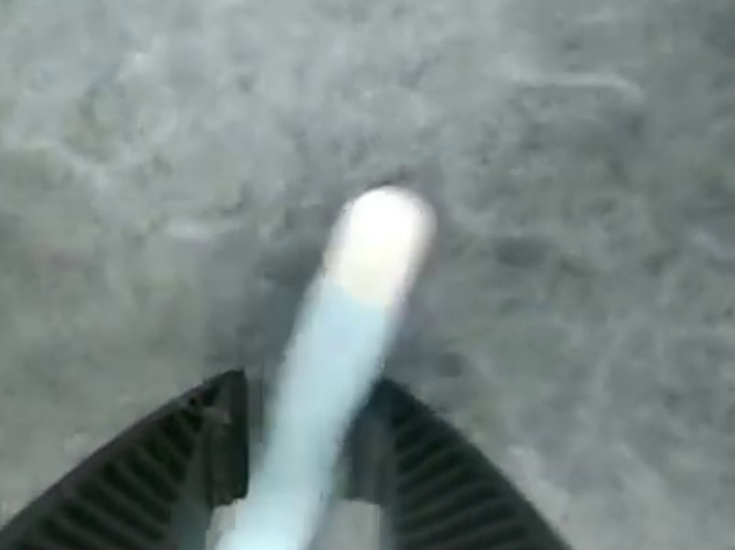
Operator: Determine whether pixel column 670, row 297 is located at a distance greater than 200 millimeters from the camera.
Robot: no
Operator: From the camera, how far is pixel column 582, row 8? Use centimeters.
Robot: approximately 11.5 centimeters
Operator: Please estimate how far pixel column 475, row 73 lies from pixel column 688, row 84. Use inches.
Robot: approximately 1.2 inches
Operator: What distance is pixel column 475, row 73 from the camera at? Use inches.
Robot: approximately 4.6 inches
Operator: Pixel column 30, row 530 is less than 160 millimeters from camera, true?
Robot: yes
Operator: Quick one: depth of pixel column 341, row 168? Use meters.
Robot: approximately 0.118 meters
